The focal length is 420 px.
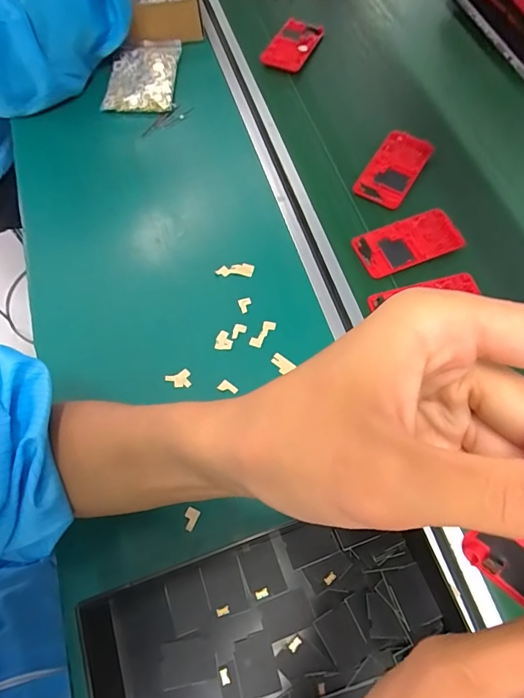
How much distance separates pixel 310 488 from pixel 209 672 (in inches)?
10.70

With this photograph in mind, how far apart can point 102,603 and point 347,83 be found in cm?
80.7

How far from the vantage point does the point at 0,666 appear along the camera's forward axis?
0.33m

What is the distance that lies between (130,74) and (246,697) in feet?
2.52

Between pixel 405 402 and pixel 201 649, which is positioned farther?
pixel 201 649

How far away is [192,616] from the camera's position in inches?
12.55

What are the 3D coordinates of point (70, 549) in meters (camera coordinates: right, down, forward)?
(-0.159, 0.169, 0.349)

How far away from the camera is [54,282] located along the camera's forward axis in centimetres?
115.4

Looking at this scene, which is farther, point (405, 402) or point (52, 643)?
point (52, 643)

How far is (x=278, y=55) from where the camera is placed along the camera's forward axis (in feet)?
2.19

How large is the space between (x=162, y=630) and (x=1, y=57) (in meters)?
0.69

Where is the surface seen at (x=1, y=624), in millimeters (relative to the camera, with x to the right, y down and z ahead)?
(-218, 232, 348)

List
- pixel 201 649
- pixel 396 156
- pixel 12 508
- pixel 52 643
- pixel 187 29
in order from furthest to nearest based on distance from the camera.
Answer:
pixel 187 29
pixel 396 156
pixel 52 643
pixel 201 649
pixel 12 508

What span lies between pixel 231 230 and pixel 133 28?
1.625 feet

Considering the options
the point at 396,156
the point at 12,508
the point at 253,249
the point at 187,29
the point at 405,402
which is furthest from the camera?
the point at 253,249

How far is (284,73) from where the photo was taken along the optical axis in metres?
0.67

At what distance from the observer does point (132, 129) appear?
2.163 feet

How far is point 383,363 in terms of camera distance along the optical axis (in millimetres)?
131

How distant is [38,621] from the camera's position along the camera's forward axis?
1.197ft

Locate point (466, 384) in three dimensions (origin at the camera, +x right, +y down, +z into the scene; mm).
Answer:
(73, 13, 144)

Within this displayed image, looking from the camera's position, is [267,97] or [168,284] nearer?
[267,97]

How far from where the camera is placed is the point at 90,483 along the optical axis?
255 mm

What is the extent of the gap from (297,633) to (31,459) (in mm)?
234
